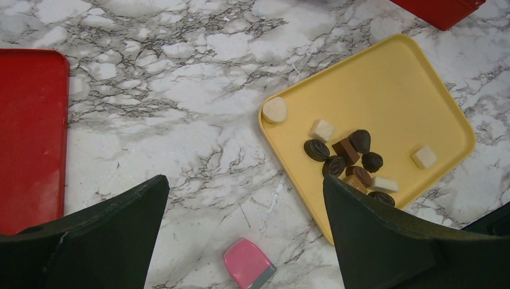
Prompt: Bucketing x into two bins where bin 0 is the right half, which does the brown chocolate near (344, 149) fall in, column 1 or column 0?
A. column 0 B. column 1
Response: A.

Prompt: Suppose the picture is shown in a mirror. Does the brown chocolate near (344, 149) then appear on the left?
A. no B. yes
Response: B.

